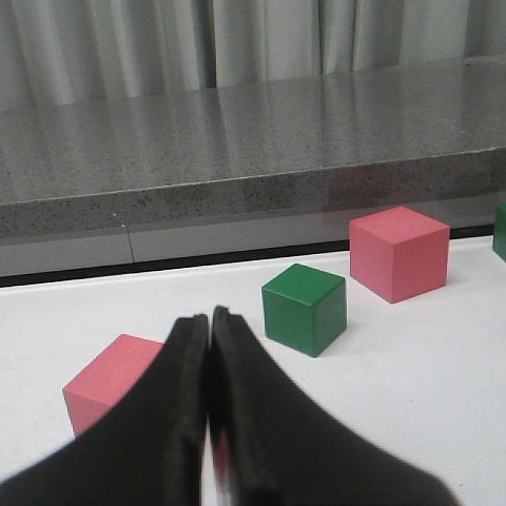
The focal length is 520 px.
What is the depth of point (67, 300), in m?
0.525
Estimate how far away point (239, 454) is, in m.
0.065
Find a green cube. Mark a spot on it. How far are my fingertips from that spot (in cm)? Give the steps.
Where the fingertips would meet: pixel (206, 379), depth ~ 11.6 cm
Green cube: pixel (305, 297), depth ~ 39.1 cm
Forward = object depth - fingertip depth = 39.1 - 11.6 = 27.5 cm
Right of the fingertips ~ 7.3 cm
Down from the fingertips ~ 1.7 cm
Distance = sqrt(forward**2 + right**2 + down**2) = sqrt(27.5**2 + 7.3**2 + 1.7**2) = 28.5 cm
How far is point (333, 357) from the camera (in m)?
0.400
